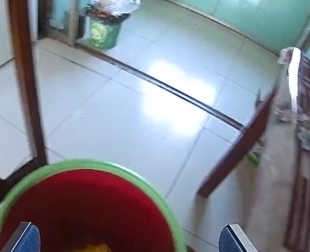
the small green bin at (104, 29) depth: 1.64 metres
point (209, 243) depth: 1.02 metres
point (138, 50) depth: 1.83 metres
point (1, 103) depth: 1.23 metres
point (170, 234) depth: 0.33 metres
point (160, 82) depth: 1.65 metres
